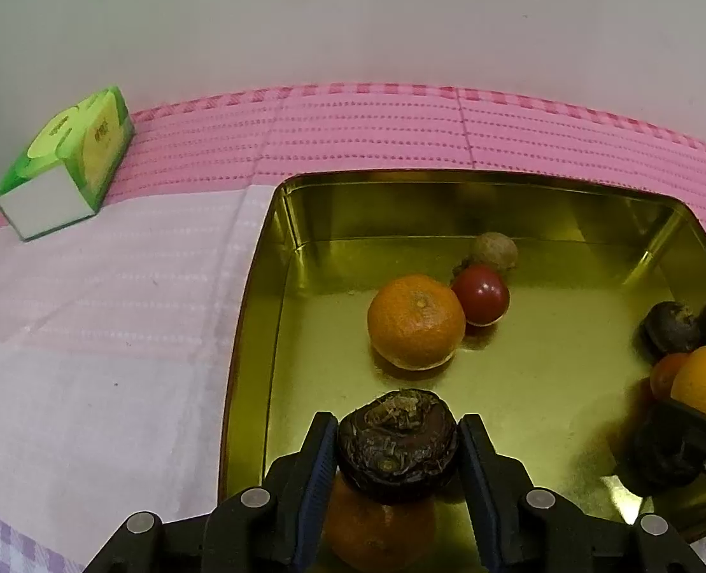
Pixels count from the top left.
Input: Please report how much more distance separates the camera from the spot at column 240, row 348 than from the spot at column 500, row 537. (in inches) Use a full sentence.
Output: Behind the spot at column 500, row 537, at a greater camera distance, sits the spot at column 240, row 348, by 2.8 in.
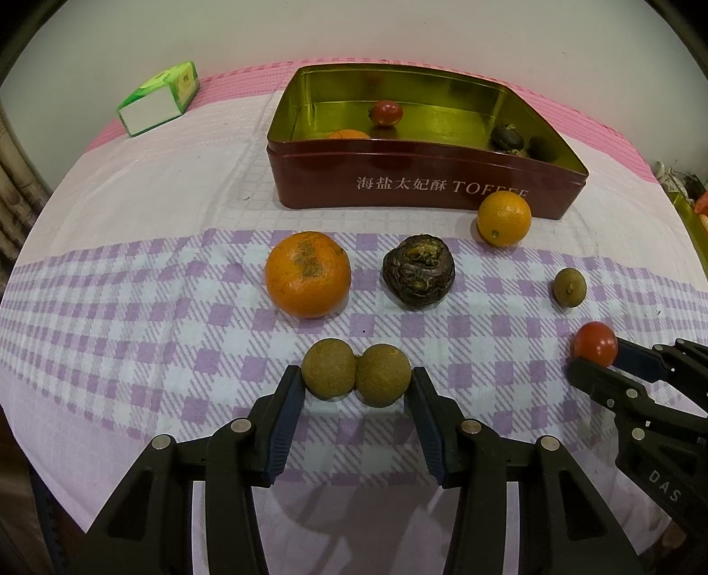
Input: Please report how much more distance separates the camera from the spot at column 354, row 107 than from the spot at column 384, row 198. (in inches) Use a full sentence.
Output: Behind the spot at column 384, row 198, at a greater camera distance, sits the spot at column 354, row 107, by 3.2 in.
